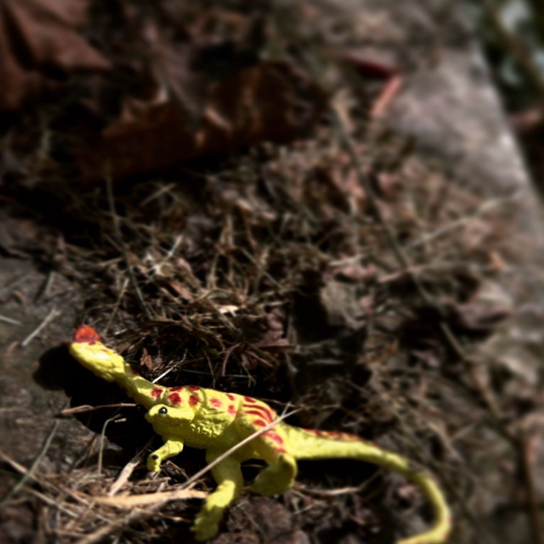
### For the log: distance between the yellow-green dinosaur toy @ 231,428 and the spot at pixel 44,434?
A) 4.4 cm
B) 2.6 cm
B) 2.6 cm

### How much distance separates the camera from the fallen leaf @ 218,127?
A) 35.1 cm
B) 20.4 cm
B) 20.4 cm

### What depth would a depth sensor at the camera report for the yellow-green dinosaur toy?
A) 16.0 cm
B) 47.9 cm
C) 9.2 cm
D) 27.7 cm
A) 16.0 cm

